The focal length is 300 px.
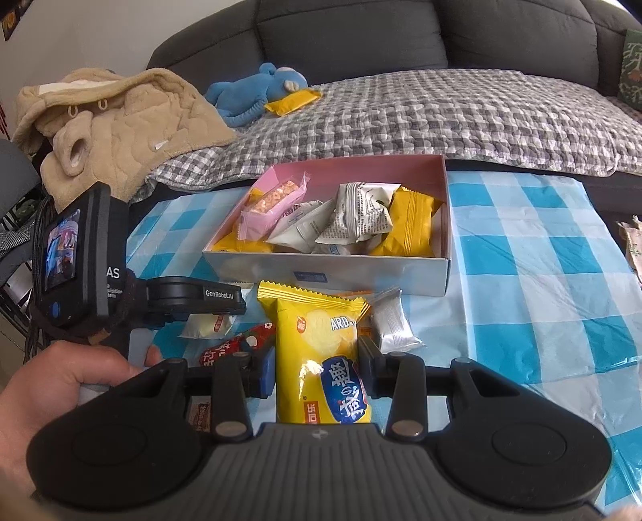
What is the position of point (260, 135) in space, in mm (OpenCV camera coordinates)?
(-114, -270, 533)

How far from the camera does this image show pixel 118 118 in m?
0.689

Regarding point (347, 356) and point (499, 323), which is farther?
point (499, 323)

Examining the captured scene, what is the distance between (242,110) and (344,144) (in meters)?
0.421

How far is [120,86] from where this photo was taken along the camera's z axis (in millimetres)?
668

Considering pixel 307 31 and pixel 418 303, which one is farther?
pixel 307 31

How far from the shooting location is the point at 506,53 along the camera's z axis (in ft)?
1.846

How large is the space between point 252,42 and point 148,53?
666mm

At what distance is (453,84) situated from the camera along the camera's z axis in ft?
1.680

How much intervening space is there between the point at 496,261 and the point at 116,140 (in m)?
0.892

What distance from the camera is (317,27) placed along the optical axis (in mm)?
689

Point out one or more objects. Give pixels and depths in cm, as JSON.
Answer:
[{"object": "yellow bag", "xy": [321, 353], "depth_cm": 12.1}, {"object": "box", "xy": [329, 271], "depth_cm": 26.8}]

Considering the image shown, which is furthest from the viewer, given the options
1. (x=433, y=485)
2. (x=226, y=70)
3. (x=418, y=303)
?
(x=226, y=70)

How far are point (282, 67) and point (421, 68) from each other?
404 millimetres

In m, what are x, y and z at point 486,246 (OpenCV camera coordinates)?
(0.173, -0.028, 0.274)

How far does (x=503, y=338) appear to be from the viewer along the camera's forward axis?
8.01 inches

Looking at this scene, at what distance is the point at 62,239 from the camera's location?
12.5 centimetres

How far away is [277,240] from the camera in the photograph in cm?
30.0
